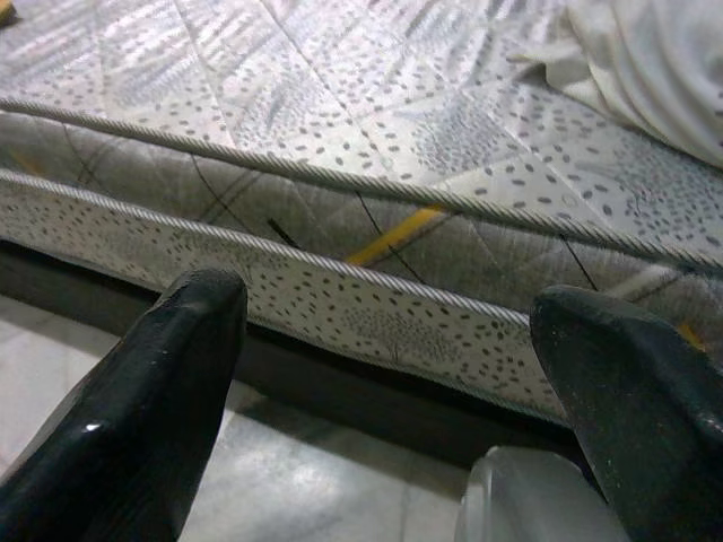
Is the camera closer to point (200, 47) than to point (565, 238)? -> No
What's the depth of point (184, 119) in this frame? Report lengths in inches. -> Roughly 15.8 in
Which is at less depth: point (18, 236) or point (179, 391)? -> Point (179, 391)
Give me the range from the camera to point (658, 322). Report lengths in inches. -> Roughly 2.8 in
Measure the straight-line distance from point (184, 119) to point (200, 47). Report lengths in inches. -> Roughly 5.5 in
